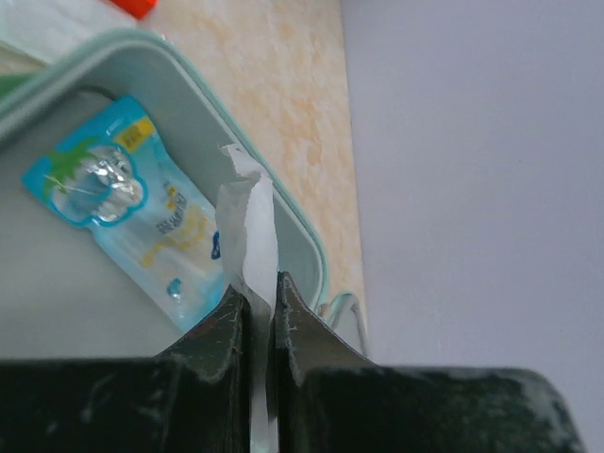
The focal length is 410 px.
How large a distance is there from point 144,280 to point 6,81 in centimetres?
15.0

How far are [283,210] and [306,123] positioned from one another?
0.194m

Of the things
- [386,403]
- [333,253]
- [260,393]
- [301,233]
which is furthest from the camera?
[333,253]

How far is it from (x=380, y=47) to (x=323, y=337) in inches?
19.35

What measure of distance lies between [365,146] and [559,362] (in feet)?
0.998

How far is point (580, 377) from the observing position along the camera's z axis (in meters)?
0.369

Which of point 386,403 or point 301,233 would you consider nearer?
point 386,403

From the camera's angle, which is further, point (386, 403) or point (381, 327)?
point (381, 327)

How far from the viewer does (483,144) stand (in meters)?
0.428

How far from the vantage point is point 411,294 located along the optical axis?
0.475 metres

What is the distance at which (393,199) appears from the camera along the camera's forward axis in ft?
1.615

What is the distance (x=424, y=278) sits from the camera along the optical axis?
0.465m

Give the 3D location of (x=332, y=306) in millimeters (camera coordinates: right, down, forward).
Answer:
(23, 61, 317)

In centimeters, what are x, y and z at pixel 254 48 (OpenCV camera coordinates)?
(-4.9, -17.9, 40.9)

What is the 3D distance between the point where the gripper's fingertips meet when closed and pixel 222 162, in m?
0.158

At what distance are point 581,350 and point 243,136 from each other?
34.5 cm

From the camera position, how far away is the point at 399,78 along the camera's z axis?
490 mm

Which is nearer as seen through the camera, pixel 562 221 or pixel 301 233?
pixel 301 233

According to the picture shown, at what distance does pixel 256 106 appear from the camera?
40.1 cm

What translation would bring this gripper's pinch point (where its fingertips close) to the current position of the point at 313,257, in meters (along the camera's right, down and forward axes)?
(0.022, 0.002, 0.171)

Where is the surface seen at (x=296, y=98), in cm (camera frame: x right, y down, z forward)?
(-0.7, -14.1, 45.1)

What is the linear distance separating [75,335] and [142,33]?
18.4 cm

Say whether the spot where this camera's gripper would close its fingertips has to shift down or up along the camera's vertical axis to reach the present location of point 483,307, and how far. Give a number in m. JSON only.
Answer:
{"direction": "down", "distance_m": 0.060}

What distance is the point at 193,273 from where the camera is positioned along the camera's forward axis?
303 millimetres

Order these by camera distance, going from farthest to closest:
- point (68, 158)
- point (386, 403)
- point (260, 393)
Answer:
1. point (68, 158)
2. point (260, 393)
3. point (386, 403)

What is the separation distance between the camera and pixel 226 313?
0.341 ft

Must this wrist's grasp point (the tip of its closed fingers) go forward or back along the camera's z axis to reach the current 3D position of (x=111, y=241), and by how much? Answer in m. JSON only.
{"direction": "forward", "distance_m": 0.107}
